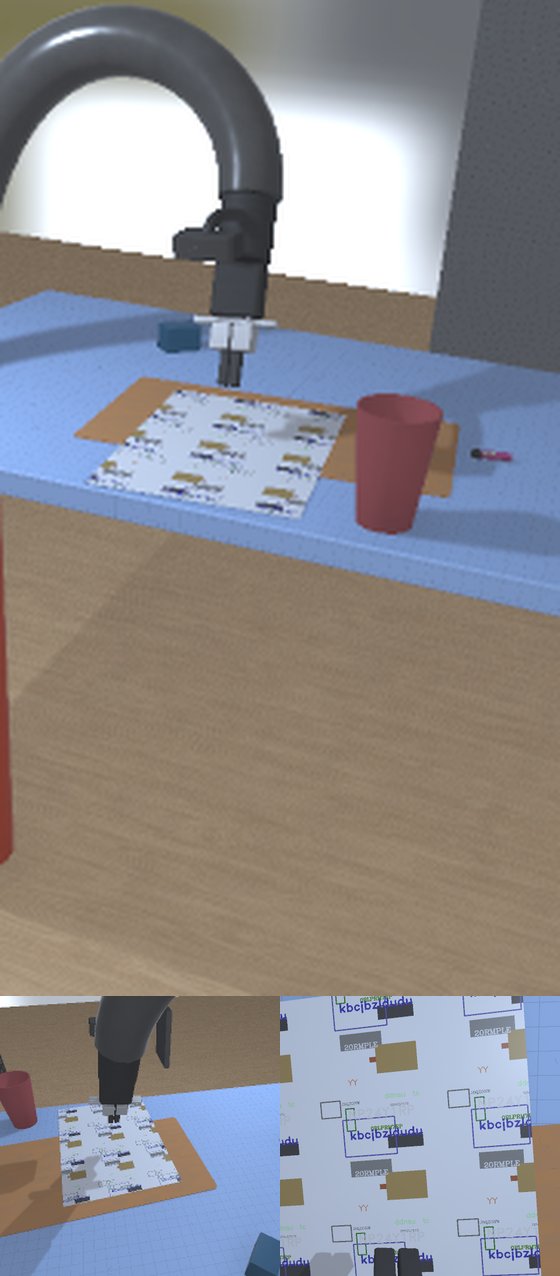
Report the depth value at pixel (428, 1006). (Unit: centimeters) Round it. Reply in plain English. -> I'd estimate 20 centimeters.
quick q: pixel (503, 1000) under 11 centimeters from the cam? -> No.
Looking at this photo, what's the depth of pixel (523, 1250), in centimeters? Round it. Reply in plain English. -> 21 centimeters from the camera.
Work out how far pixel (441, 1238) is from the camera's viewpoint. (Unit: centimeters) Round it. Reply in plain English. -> Around 21 centimeters.
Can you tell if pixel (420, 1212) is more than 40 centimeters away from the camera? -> No.
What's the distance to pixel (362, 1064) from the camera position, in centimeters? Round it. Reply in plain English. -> The depth is 20 centimeters.
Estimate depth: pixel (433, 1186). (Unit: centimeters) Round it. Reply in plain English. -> Pixel (433, 1186) sits about 21 centimeters away.
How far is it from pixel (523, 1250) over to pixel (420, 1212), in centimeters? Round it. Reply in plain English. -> It's about 8 centimeters.
